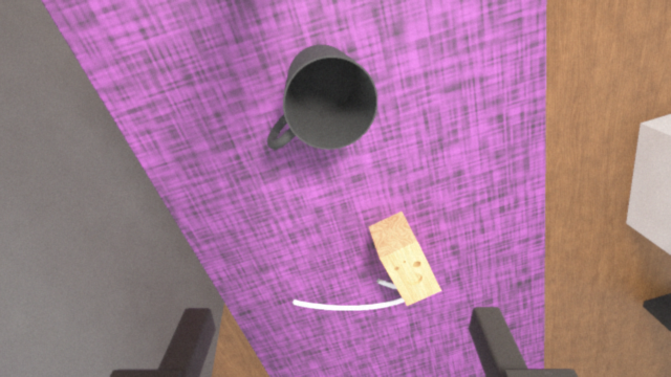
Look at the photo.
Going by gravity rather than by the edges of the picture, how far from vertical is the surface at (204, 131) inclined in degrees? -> 90°
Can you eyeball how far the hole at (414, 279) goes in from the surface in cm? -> 0.6 centimeters
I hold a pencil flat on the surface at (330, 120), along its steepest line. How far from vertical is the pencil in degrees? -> 3°
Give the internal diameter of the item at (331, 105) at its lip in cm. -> 8.6 centimeters
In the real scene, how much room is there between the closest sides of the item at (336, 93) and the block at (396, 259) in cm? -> 17.8 centimeters
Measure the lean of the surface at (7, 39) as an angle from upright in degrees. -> 0°
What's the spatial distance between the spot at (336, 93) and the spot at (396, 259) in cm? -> 22.4 centimeters
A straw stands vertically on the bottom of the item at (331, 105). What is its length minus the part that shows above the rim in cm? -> 9.9 centimeters
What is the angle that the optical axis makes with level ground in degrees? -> 60°
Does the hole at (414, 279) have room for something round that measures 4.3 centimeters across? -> nope
